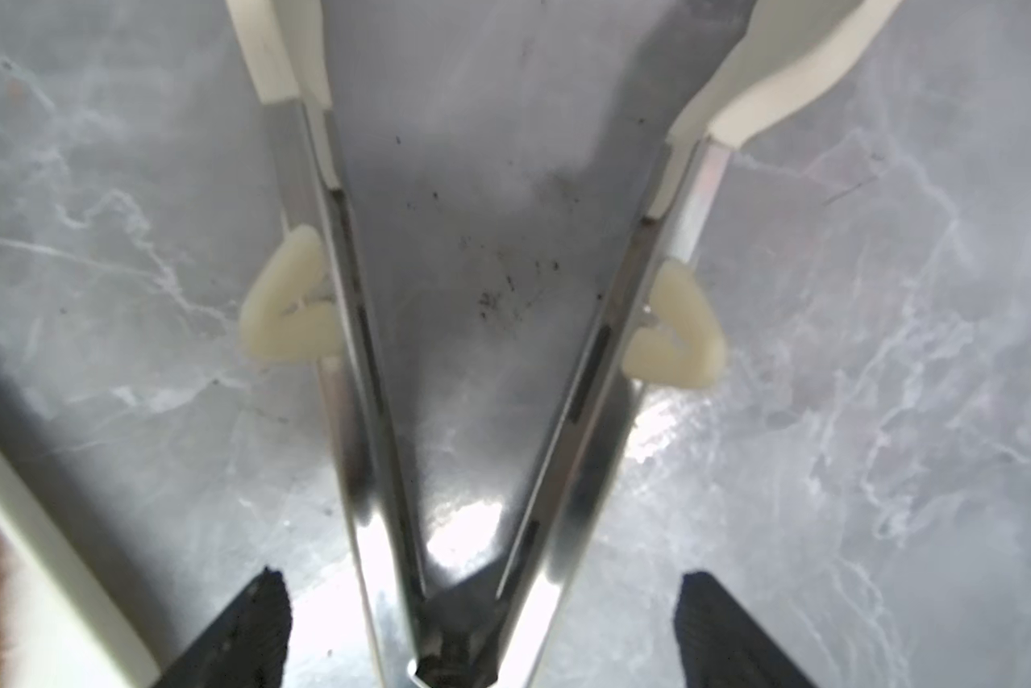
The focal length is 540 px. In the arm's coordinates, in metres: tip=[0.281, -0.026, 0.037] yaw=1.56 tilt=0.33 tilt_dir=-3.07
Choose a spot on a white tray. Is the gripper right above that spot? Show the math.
White tray: pixel (76, 668)
Going straight down, the gripper lands at: (477, 513)
Error right in the image ≈ -0.091 m
Error up in the image ≈ -0.031 m
Image right, in the arm's axes = (cos(yaw), sin(yaw)) = (cos(1.56), sin(1.56)) = (0.011, 1.000)
Image up, in the arm's axes = (-sin(yaw), cos(yaw)) = (-1.000, 0.011)
Move = error right × image right + error up × image up = -0.091 × (0.011, 1.000) + (-0.031) × (-1.000, 0.011) = (0.030, -0.091) m
Goal = tip + move = (0.281, -0.026) + (0.030, -0.091) = (0.311, -0.117) m
Length of the move = √(0.030² + (-0.091)²) = 0.096 m
Lined up (within 0.02 m)? 0.096 ≥ 0.02, so no
